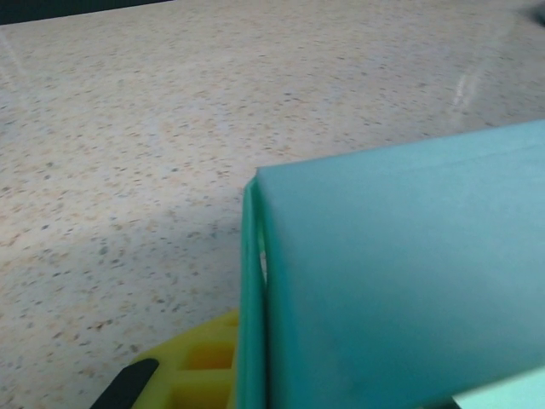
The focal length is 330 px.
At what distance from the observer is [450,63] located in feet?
0.946

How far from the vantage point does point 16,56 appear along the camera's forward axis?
30.5cm

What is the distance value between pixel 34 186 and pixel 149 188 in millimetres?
69

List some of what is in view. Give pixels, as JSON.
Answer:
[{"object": "box panel", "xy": [400, 282]}]

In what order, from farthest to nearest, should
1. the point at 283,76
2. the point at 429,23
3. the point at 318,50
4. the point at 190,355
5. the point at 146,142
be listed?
the point at 429,23 > the point at 318,50 > the point at 283,76 > the point at 146,142 > the point at 190,355

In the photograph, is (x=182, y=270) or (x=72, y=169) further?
(x=72, y=169)

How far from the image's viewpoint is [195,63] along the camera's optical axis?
29.2 cm

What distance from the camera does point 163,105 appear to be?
0.812 feet

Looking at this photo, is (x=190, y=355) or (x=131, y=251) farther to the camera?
(x=131, y=251)

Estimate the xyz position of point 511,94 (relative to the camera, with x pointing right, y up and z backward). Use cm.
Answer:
(18.5, 8.5, -25.4)

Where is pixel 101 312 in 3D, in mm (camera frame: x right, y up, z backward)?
(-74, -47, -142)

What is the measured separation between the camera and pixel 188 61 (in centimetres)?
29.4

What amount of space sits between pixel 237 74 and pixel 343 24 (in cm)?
15.1

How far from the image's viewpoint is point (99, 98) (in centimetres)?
25.6

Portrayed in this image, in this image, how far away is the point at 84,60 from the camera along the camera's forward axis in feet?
0.979

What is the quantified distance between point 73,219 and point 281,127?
0.453 ft

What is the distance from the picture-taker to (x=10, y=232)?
0.561 ft

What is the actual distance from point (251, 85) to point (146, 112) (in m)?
0.084
